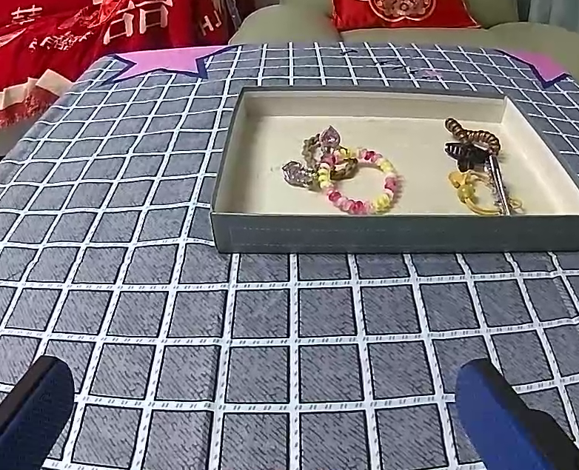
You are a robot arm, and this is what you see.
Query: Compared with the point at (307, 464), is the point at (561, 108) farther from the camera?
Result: yes
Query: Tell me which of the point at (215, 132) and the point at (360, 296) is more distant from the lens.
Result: That's the point at (215, 132).
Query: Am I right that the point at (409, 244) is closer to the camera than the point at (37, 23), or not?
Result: yes
